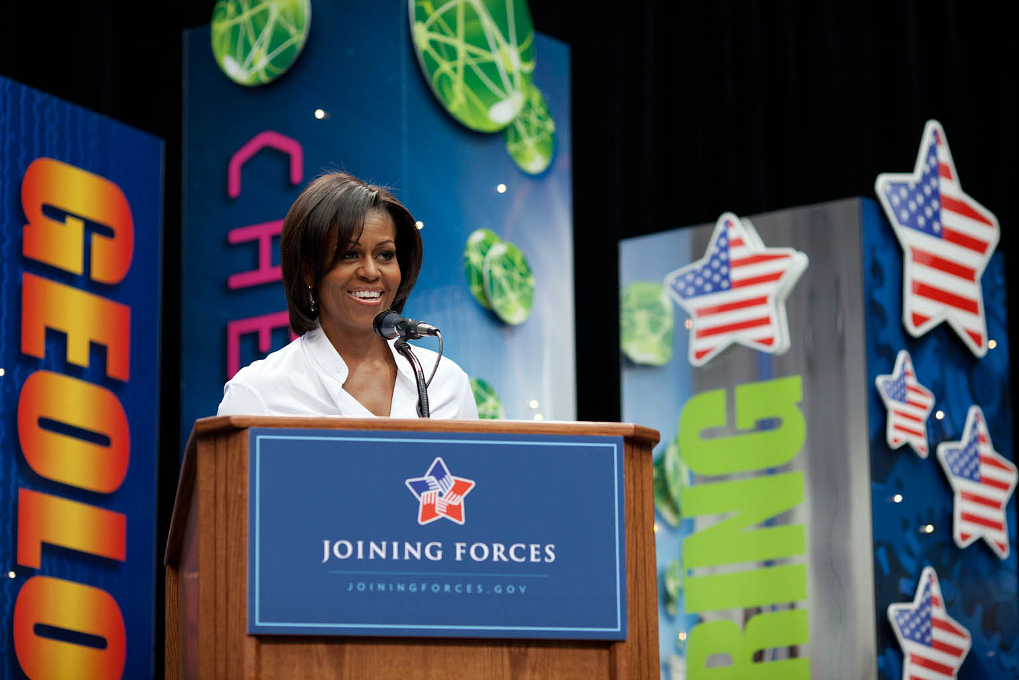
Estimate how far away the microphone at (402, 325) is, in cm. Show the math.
Opposite edges: (378, 314), (436, 336)
True size across the line of sight ≈ 9.2 cm
Size in the image = √((436 − 378)² + (336 − 314)²) = 62 px
Focal length ≈ 3040 px
Distance from the camera = focal length × true size ÷ size in the image = 3040 × 9.2 ÷ 62 = 451.1 cm
